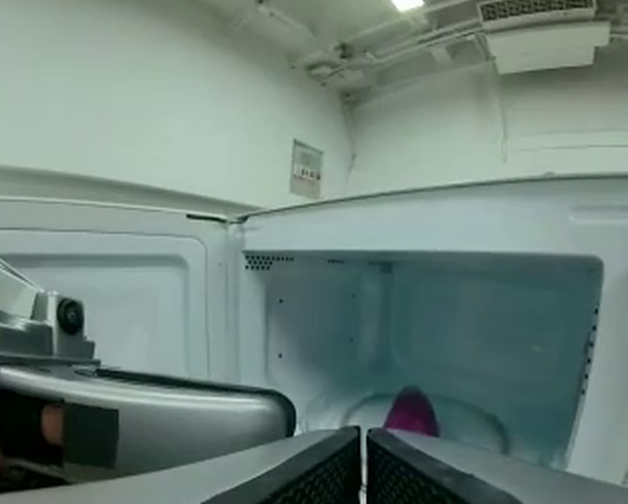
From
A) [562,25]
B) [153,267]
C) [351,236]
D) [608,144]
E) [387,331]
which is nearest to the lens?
[351,236]

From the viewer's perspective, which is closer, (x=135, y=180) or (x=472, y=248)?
(x=472, y=248)

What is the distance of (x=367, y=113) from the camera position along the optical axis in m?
3.33

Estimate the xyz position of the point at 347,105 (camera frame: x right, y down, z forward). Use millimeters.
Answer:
(350, -1716, 3396)

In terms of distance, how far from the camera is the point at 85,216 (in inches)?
8.45

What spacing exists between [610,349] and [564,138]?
2.90 metres

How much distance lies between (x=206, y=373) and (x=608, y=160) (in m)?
2.95

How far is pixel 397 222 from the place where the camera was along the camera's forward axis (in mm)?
158

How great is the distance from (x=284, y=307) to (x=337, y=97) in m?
3.46

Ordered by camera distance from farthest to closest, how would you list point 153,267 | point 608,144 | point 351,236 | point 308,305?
1. point 608,144
2. point 308,305
3. point 153,267
4. point 351,236

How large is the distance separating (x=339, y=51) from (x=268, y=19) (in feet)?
2.21

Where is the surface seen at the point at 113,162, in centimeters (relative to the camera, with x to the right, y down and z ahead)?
(-132.5, -59.8, 185.3)

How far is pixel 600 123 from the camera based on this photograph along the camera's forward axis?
174.2 cm

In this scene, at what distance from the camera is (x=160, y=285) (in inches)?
10.27

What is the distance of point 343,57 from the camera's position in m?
2.40

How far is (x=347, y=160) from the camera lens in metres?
3.44

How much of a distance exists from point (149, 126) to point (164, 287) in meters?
2.21

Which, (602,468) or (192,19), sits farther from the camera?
(192,19)

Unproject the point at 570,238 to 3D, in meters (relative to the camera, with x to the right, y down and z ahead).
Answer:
(0.099, -0.007, 0.093)

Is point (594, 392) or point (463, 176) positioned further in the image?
point (463, 176)

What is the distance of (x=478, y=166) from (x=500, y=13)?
1.29 metres

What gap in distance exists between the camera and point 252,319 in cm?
30.9

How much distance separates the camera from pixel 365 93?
3.26 meters
